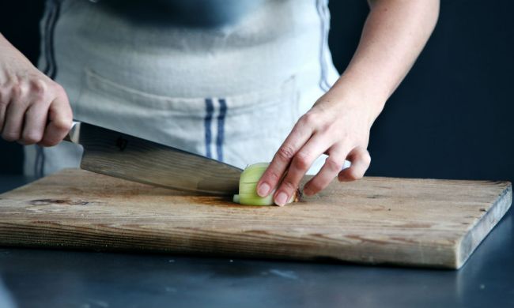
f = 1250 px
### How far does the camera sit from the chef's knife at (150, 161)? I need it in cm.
146.4 cm, roughly.

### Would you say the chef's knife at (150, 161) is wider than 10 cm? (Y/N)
N

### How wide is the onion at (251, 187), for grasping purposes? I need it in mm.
Somewhere near 52 mm.

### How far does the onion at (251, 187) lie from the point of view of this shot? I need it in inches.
Depth: 55.0 in.

